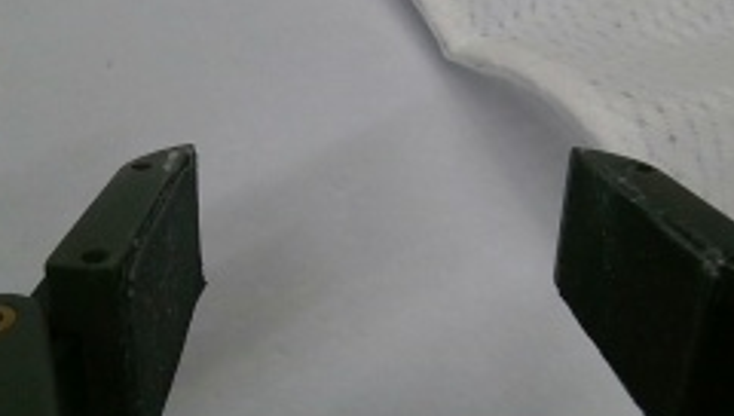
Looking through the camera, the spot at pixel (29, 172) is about 13.0 cm away.
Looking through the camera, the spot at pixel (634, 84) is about 18.0 cm away.
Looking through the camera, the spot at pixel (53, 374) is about 6.1 cm away.
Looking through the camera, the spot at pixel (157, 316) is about 7.9 cm away.
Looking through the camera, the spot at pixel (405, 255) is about 14.5 cm away.
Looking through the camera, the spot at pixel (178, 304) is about 9.0 cm away.
